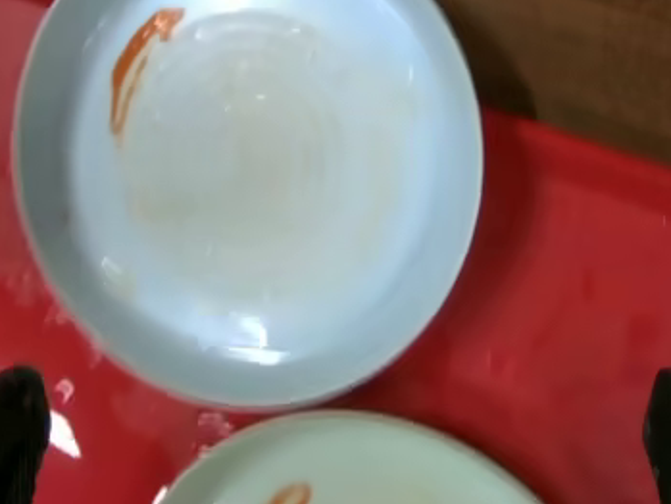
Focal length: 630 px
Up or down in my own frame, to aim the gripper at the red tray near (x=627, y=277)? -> down
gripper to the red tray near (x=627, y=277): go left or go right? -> right
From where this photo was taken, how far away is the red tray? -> ~22.0 cm
